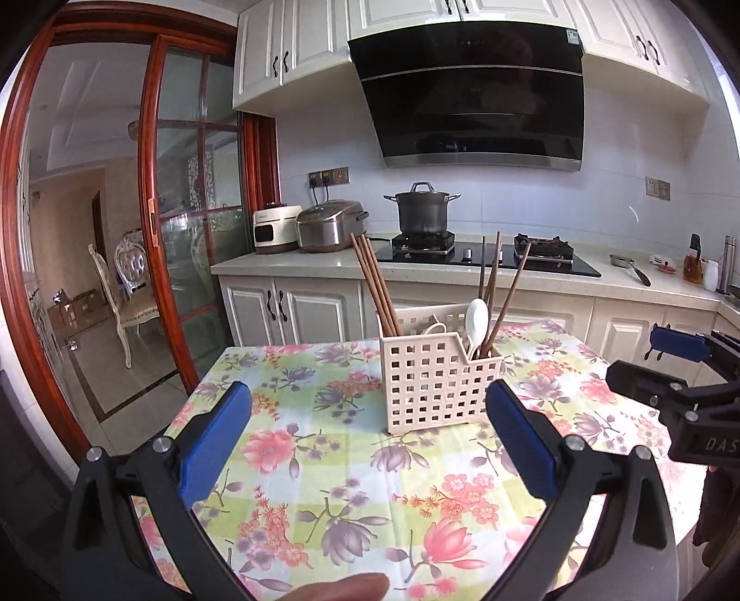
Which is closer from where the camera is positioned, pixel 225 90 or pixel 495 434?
pixel 495 434

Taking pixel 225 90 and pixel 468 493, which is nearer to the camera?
pixel 468 493

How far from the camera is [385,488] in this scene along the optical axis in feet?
0.873

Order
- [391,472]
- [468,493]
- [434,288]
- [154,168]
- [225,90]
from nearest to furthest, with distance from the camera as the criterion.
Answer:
1. [468,493]
2. [391,472]
3. [434,288]
4. [154,168]
5. [225,90]

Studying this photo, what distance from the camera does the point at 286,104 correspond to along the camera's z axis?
122.7cm

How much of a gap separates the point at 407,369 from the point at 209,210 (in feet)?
4.834

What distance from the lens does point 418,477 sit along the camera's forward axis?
276mm

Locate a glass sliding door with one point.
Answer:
(199, 230)

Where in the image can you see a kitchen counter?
(508,277)

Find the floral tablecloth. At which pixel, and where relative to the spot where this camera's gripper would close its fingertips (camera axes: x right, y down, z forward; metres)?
(323,462), offset (-0.055, 0.158, 0.176)

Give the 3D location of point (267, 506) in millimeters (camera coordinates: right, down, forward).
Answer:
(-111, 221, 240)

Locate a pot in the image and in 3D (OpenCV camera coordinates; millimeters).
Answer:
[423,211], at (196, -332, 967)

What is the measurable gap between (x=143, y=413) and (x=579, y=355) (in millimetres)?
2147

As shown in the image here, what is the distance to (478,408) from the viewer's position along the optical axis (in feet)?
1.106

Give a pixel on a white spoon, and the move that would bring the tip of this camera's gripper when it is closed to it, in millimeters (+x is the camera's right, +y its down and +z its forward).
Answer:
(476, 318), offset (132, -17, 202)

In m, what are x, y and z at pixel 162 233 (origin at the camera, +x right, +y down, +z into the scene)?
(-0.968, -0.333, 1.052)

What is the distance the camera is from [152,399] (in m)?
1.458

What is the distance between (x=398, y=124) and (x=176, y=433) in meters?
1.260

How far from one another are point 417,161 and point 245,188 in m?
1.012

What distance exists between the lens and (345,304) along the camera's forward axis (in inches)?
38.48

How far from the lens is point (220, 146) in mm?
1276

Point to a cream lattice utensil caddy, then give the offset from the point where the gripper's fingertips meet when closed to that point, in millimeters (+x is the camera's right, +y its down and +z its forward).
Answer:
(434, 383), offset (77, 58, 186)

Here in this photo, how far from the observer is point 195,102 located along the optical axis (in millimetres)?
1026
